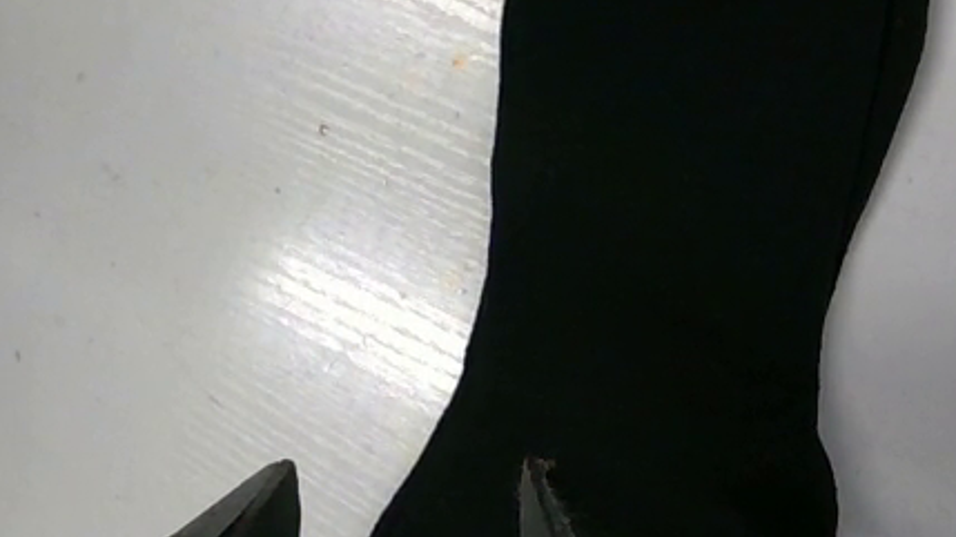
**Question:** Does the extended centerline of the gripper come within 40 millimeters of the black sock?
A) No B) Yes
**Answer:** A

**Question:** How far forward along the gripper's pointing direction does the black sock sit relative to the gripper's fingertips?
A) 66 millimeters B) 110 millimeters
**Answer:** B

